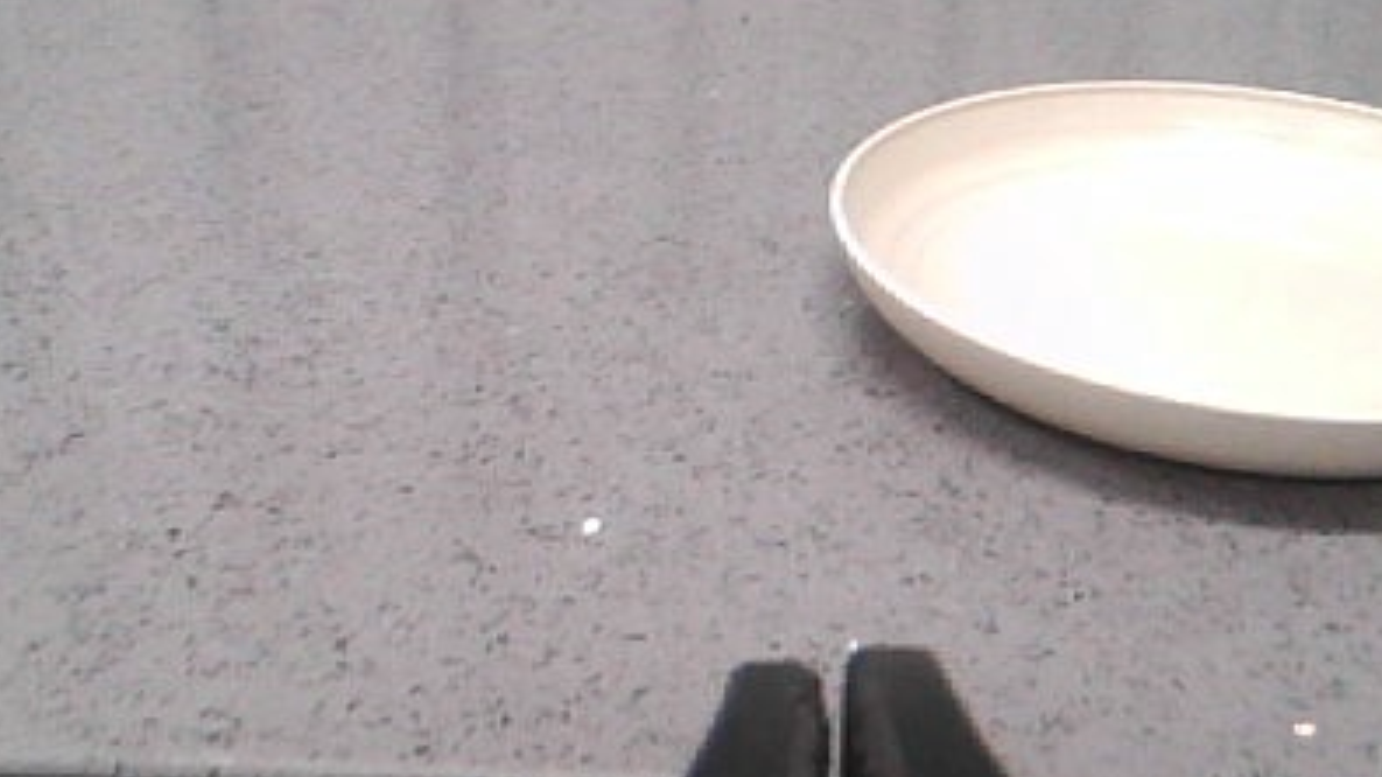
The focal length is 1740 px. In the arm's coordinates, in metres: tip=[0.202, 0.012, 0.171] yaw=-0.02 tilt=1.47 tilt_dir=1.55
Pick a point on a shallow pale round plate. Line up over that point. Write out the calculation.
Shallow pale round plate: at (1198, 271)
Where the gripper would land: below the picture
Error right in the picture ≈ 0.104 m
Error up in the picture ≈ 0.302 m
Picture right, in the arm's axes = (cos(yaw), sin(yaw)) = (cos(-0.02), sin(-0.02)) = (1.000, -0.020)
Picture up, in the arm's axes = (-sin(yaw), cos(yaw)) = (0.020, 1.000)
Move = error right · picture right + error up · picture up = 0.104 · (1.000, -0.020) + 0.302 · (0.020, 1.000) = (0.110, 0.300) m
Goal = tip + move = (0.202, 0.012) + (0.110, 0.300) = (0.312, 0.312) m
Length of the move = √(0.110² + 0.300²) = 0.320 m
Lined up before the move (within 0.02 m)? 0.320 ≥ 0.02, so no
